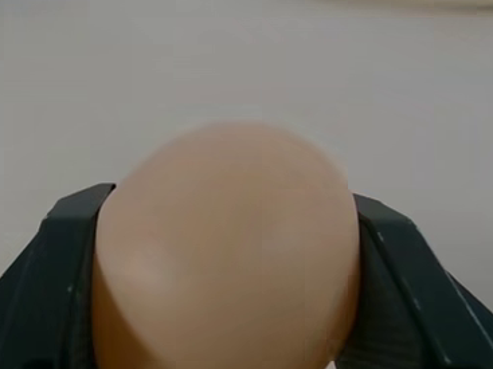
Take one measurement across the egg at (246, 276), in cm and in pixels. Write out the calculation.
True size ≈ 3.6 cm
Edge pixels: (94, 276), (357, 276)
Size in the image = 357 - 94 = 263 px
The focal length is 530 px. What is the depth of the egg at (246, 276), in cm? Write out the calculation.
Depth = focal length · true size / size in the image = 530 · 3.6 / 263 = 7.3 cm
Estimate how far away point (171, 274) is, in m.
0.07
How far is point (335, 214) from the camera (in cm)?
7.3
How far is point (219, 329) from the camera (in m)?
0.07
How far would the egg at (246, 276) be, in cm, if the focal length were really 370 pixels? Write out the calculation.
Depth = focal length · true size / size in the image = 370 · 3.6 / 263 = 5.1 cm
